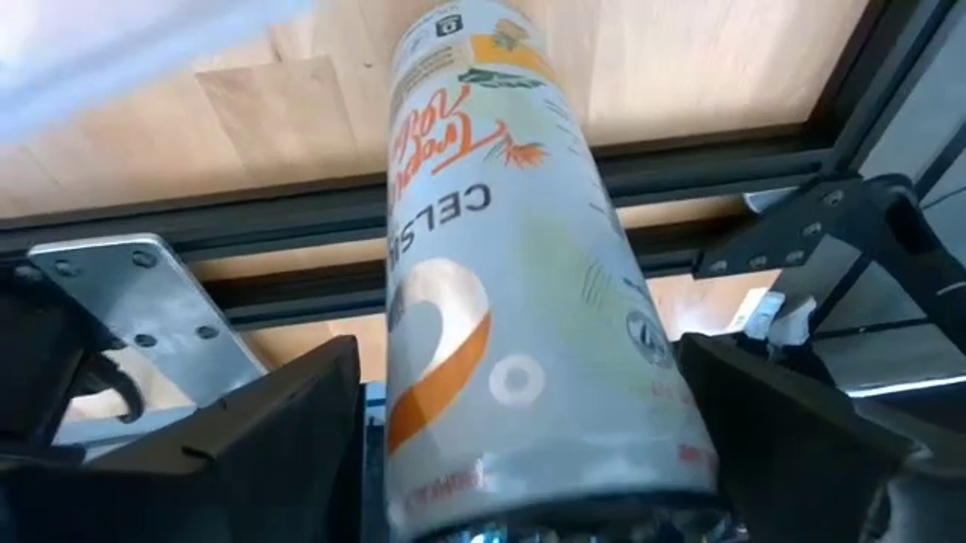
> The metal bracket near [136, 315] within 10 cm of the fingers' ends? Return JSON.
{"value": false}
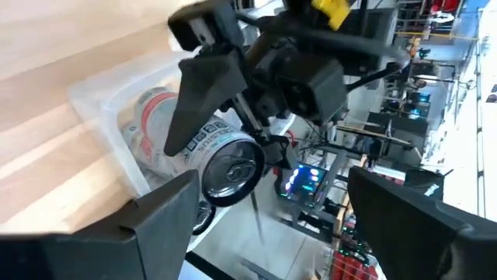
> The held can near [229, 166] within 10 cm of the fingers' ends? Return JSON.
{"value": true}
